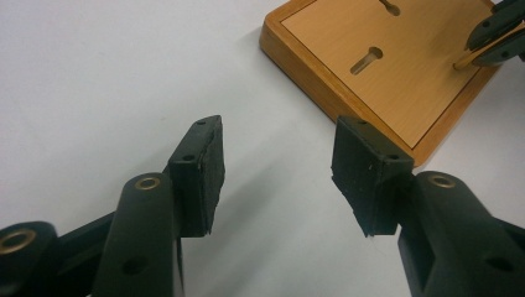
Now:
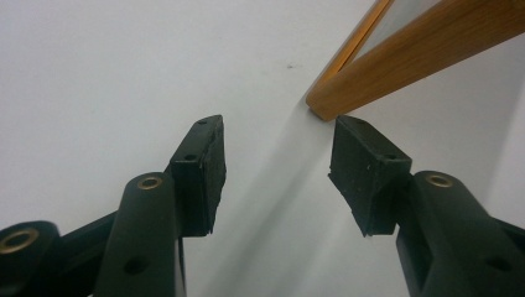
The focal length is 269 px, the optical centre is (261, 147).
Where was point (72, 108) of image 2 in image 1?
[136, 107]
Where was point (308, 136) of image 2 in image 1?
hidden
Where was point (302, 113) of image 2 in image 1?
hidden
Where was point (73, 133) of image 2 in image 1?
[134, 140]
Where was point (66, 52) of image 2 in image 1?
[138, 32]
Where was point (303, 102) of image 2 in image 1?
hidden
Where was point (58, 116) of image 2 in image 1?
[118, 114]
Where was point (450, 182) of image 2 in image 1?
on the gripper
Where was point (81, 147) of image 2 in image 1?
[140, 162]
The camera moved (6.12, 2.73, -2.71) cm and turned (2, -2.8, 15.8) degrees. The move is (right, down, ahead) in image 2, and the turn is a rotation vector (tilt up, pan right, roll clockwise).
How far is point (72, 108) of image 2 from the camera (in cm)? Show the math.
Same point in image 1: (136, 107)
Lens distortion: small
Corrected for the turn = (136, 107) rotated by (-2, 2.8, -15.8) degrees = (147, 150)
Disparity in x = 147 - 72 = 75 px
Pixels from centre = 147 - 261 = -114 px
Depth = (focal length * move right - pixels from centre * move ahead) / disparity = (269 * 6.12 - (-114) * (-2.71)) / 75 = (1646.28 - 308.94) / 75 = 1337.34 / 75 = 17.8 cm
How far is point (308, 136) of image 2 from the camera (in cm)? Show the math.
Same point in image 1: hidden, so can't triangulate
Estimated depth ~ 17.1 cm
